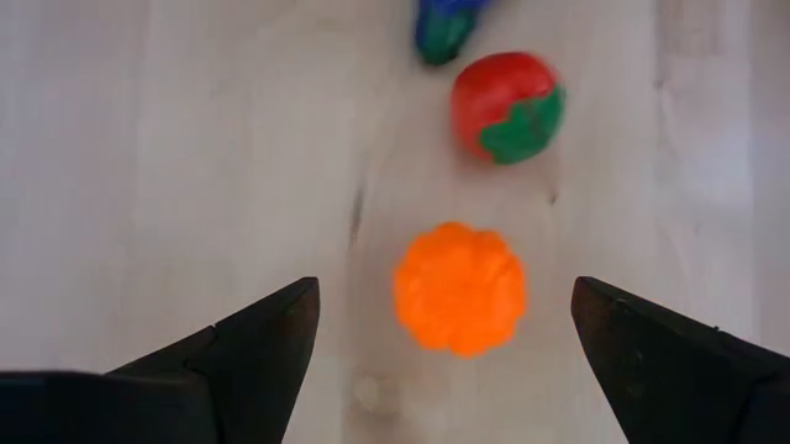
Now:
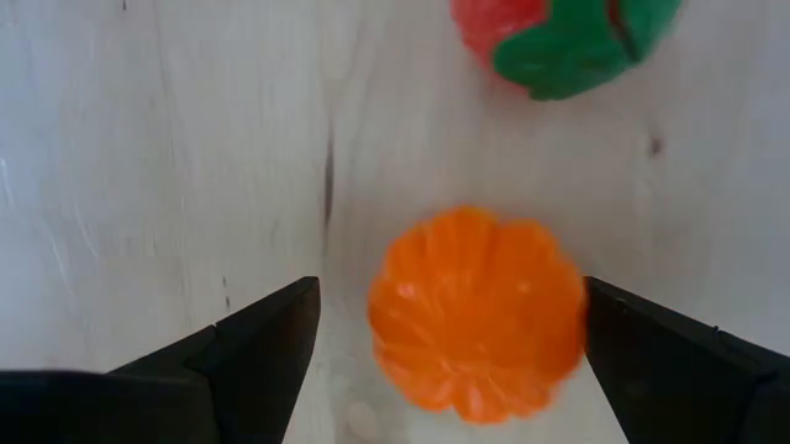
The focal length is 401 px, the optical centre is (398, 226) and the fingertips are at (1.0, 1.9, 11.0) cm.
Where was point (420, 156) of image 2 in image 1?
[419, 195]
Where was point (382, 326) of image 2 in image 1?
[409, 288]
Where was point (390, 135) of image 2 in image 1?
[401, 181]
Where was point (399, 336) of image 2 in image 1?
[418, 295]
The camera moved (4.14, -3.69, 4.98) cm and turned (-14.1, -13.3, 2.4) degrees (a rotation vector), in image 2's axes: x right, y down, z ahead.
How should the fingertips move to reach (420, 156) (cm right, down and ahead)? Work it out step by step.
In image 1: (419, 195)
Lens distortion: small
Corrected for the turn = (419, 195) rotated by (14.1, 13.3, -2.4) degrees = (516, 85)
Parallax in x = 516 - 420 = 96 px
Pixels from centre = 516 - 398 = 118 px
Depth = (focal length × move right - pixels from centre × move ahead) / parallax = (401 × 4.14 - 118 × 4.98) / 96 = (1660.14 - 587.64) / 96 = 1072.5 / 96 = 11.2 cm
Right of the camera = (x - centre x) × depth / focal length = (420 - 398) × 11.2 / 401 = 0.6 cm
Down from the camera = (y - centre y) × depth / focal length = (156 - 226) × 11.2 / 401 = -2.0 cm
From the fingertips = (right, down, depth) - fingertips = (0.6, -2.0, 11.2) - (1.0, 1.9, 11.0) = (-0.4, -3.9, 0.2) cm
Between the fingers? no
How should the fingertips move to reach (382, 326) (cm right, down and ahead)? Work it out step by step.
In image 1: (409, 288)
Lens distortion: small
Corrected for the turn = (409, 288) rotated by (14.1, 13.3, -2.4) degrees = (505, 186)
Parallax in y = 186 - 326 = -140 px
Pixels from centre = 186 - 226 = -40 px
Depth = (focal length × move down - pixels from centre × move ahead) / parallax = (401 × (-3.69) - (-40) × 4.98) / (-140) = (-1479.69 - (-199.2)) / (-140) = -1280.49 / (-140) = 9.1 cm
Right of the camera = (x - centre x) × depth / focal length = (382 - 398) × 9.1 / 401 = -0.4 cm
Down from the camera = (y - centre y) × depth / focal length = (326 - 226) × 9.1 / 401 = 2.3 cm
From the fingertips = (right, down, depth) - fingertips = (-0.4, 2.3, 9.1) - (1.0, 1.9, 11.0) = (-1.4, 0.4, -1.9) cm
Between the fingers? yes
